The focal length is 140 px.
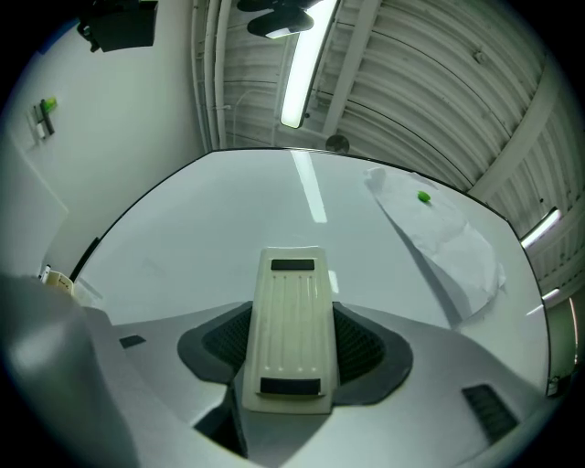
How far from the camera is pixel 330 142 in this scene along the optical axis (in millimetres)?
1004

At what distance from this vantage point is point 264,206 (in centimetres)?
20.9

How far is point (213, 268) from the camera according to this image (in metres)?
0.141

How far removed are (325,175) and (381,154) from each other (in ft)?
4.750

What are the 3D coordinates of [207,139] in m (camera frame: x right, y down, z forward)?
(-1.154, -1.273, 1.484)

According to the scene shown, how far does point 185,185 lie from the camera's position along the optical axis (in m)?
0.311

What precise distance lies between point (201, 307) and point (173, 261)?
87 mm

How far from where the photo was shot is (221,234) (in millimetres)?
175

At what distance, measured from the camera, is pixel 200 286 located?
0.414 ft

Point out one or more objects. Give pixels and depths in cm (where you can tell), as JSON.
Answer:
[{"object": "eraser", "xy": [290, 330], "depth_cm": 8.1}, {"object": "whiteboard", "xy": [228, 220], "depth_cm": 19.2}, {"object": "green magnet", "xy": [423, 196]}]

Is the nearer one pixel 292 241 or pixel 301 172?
pixel 292 241

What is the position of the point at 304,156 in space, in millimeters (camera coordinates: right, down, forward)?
(31, -211, 351)

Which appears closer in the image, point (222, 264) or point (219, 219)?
point (222, 264)

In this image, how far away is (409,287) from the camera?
0.110 meters

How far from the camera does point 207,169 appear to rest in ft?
1.187

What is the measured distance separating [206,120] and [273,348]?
2198 millimetres

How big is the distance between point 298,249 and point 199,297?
112 mm

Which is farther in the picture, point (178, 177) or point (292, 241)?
point (178, 177)
